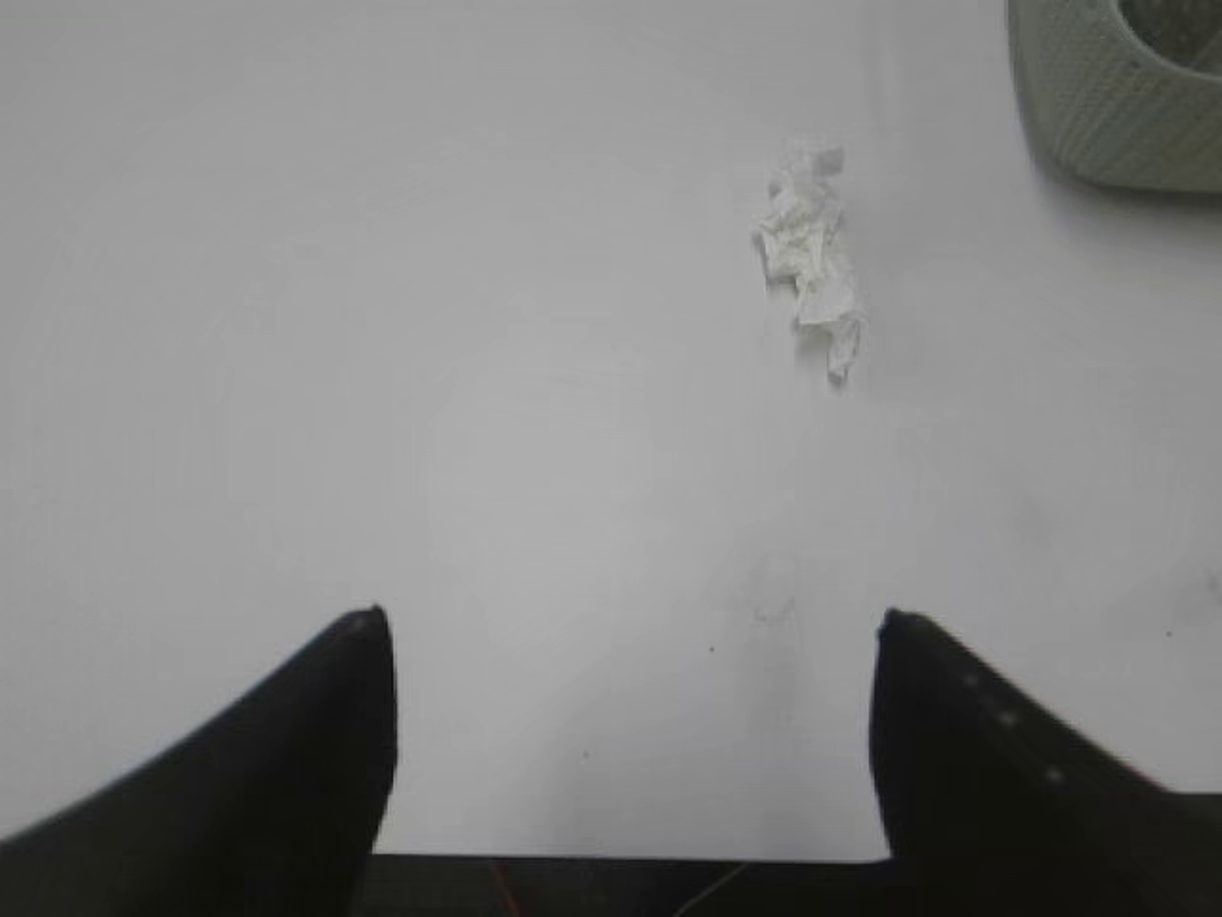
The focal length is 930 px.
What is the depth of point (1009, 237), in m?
0.405
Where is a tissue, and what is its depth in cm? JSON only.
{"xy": [799, 234], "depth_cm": 38.2}
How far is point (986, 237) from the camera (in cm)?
40.6
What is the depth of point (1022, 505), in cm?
37.5
